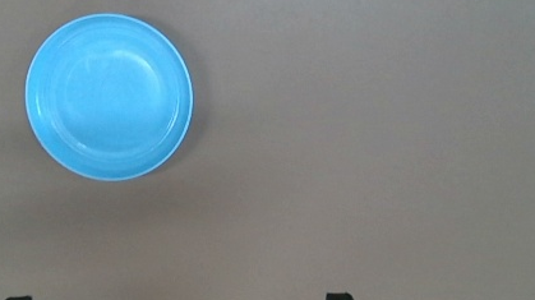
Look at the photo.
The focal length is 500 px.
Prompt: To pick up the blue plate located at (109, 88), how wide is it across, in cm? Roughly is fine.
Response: Approximately 20cm.

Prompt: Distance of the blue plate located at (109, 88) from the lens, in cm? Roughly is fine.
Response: 60cm or so.

